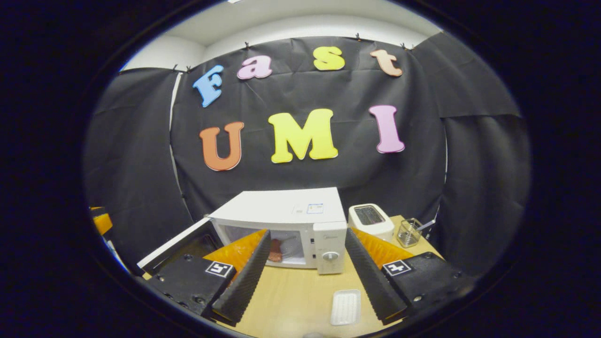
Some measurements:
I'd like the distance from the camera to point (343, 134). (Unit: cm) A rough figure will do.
76
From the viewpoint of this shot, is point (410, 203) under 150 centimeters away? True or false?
True.
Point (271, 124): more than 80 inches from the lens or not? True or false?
False.
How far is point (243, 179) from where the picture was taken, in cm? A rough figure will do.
83
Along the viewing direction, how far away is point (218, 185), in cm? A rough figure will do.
85
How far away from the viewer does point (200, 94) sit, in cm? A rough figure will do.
75
